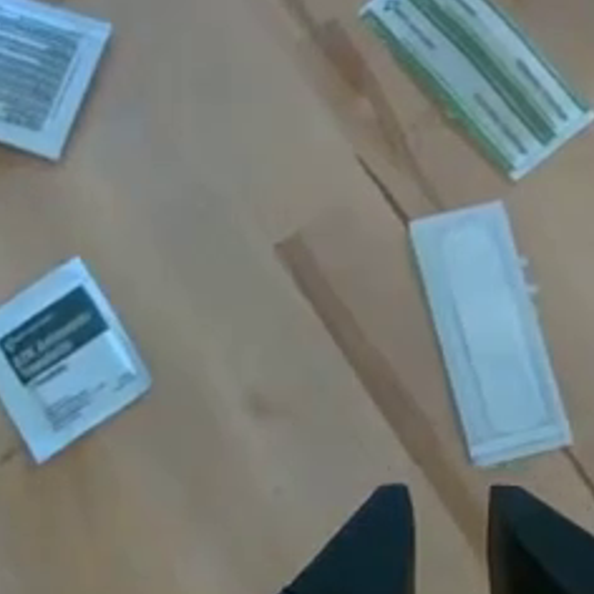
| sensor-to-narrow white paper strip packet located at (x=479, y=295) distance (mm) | 286 |
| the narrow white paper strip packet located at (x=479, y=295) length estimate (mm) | 89 |
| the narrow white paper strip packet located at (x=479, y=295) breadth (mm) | 34 |
